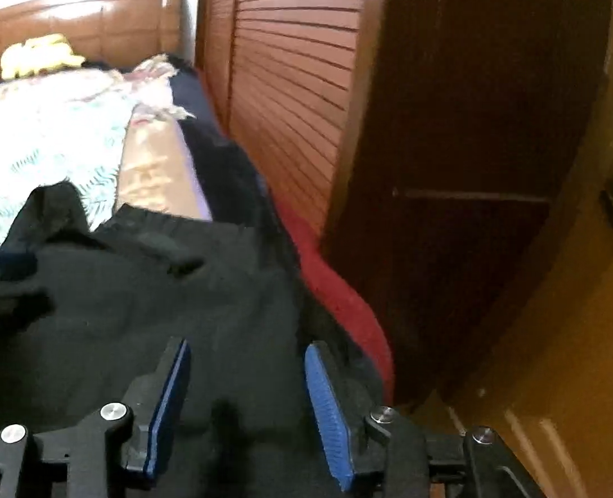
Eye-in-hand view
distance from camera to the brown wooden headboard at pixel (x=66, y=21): 120 centimetres.
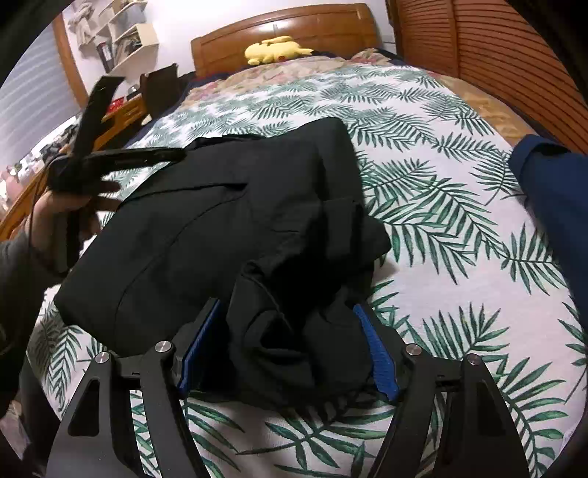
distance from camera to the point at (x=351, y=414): 9 centimetres.
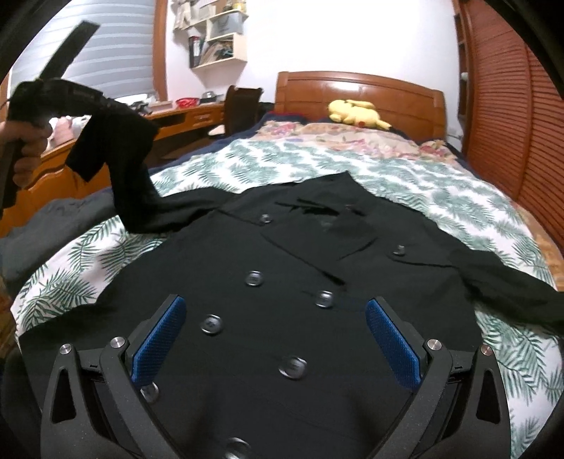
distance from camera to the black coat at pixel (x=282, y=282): 25 centimetres.
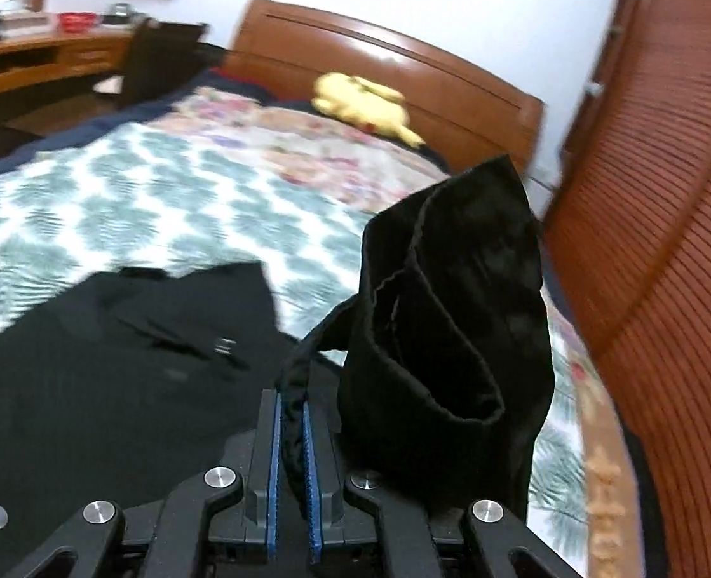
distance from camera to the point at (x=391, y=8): 145 centimetres.
